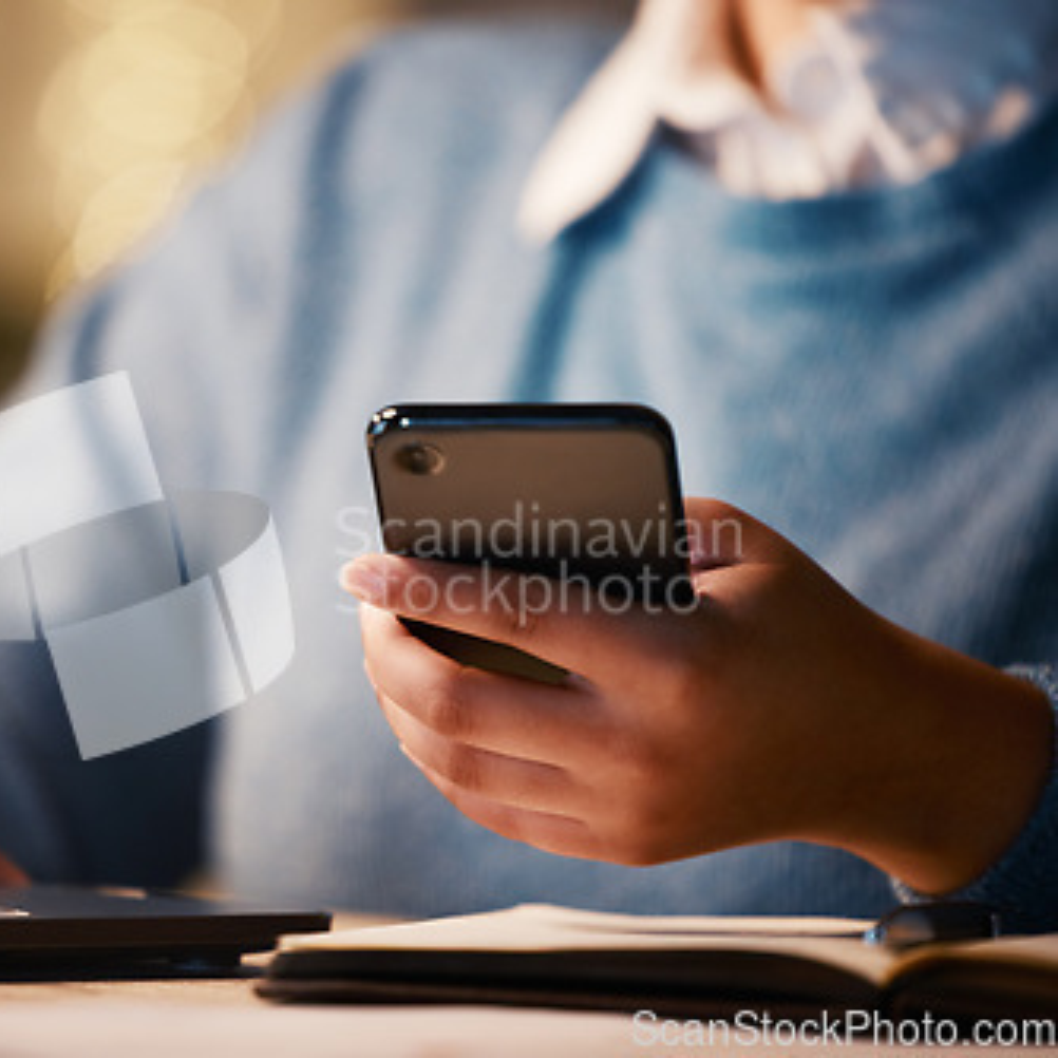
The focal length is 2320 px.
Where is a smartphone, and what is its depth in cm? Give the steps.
Location: (533, 508)
Edges: (372, 473), (688, 543)
Size in the image = √((688 − 372)² + (543 − 473)²) = 324 px
Actual size ≈ 7.0 cm
Distance = focal length × actual size ÷ size in the image = 2320 × 7.0 ÷ 324 = 50.1 cm
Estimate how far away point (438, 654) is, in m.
0.533
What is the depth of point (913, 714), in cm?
56.8
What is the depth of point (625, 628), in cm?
50.7
